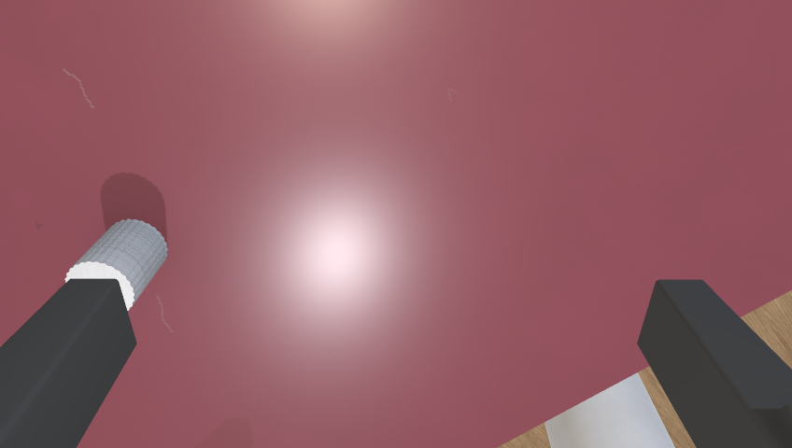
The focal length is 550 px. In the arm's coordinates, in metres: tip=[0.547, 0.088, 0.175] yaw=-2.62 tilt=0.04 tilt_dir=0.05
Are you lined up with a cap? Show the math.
Cap: pixel (124, 258)
Going straight down, the gripper lands at: (398, 146)
Gap right in the image: about -0.079 m
Gap up in the image: about -0.029 m
Image right, in the arm's axes = (cos(yaw), sin(yaw)) = (cos(-2.62), sin(-2.62)) = (-0.867, -0.498)
Image up, in the arm's axes = (-sin(yaw), cos(yaw)) = (0.498, -0.867)
Move = gap right * image right + gap up * image up = -0.079 * (-0.867, -0.498) + (-0.029) * (0.498, -0.867) = (0.054, 0.064) m
Goal = tip + move = (0.547, 0.088) + (0.054, 0.064) = (0.601, 0.152) m
Length of the move = sqrt(0.054^2 + 0.064^2) = 0.084 m
Lined up (within 0.02 m)? 0.084 >= 0.02, so no
